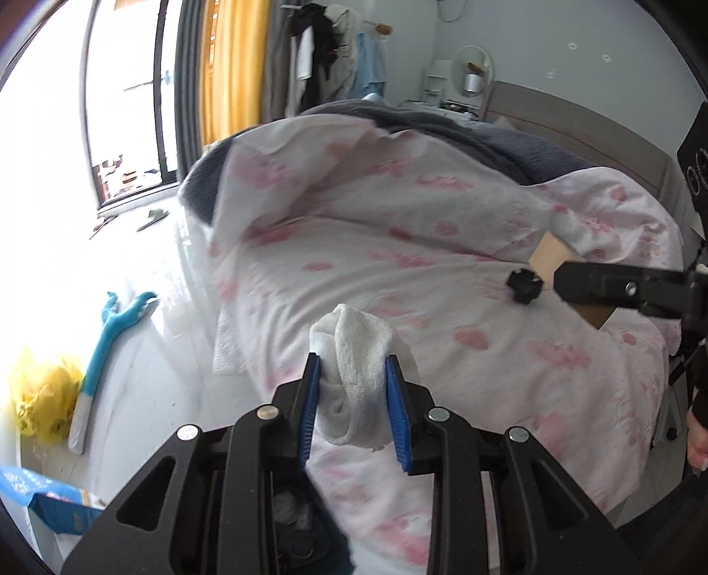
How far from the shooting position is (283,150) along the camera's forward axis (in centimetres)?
27.0

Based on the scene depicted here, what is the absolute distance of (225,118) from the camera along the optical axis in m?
1.352

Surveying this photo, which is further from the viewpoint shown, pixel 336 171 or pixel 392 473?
pixel 336 171

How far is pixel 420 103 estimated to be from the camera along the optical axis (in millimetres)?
2002

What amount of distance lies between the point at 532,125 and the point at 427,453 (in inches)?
86.06

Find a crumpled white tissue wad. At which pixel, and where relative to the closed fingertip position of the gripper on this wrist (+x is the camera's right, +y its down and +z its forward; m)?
(356, 381), offset (0.002, 0.001, -0.022)

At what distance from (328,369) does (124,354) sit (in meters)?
0.874

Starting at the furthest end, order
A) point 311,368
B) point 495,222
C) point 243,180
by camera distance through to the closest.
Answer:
point 495,222 → point 243,180 → point 311,368

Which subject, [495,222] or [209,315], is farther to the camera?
[209,315]

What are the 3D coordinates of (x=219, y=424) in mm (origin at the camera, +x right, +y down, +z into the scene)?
(-311, 308, 533)

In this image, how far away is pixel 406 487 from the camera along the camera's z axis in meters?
0.130

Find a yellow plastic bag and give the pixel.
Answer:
(40,398)

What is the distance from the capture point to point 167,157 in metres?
1.523

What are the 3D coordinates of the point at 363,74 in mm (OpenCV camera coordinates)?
(79, -1567, 1484)

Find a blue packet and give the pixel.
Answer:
(49, 504)

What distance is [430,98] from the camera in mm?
2044

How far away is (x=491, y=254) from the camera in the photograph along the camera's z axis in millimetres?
332

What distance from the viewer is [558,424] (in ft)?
0.444

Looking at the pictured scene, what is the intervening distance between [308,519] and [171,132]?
229.5 centimetres

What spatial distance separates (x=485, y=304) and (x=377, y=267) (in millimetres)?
114

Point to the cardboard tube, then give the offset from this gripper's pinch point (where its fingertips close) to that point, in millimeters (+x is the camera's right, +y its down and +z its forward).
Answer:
(549,259), offset (97, -51, -24)
